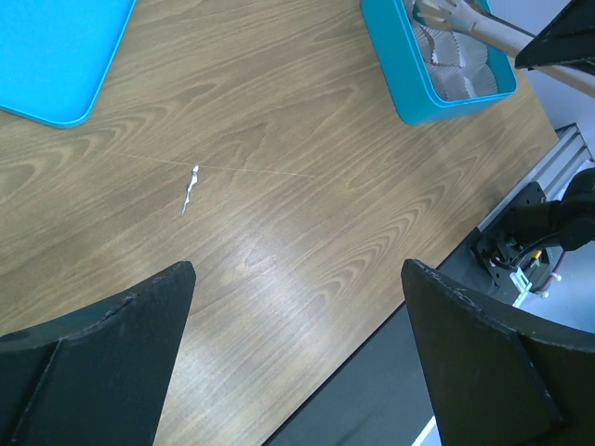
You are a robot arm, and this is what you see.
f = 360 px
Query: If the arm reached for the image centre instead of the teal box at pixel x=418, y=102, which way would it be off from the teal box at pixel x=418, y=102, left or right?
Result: Left
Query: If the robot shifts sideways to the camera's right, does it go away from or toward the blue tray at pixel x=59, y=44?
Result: Away from
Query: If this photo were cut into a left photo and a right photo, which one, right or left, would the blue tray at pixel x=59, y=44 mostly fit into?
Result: Left
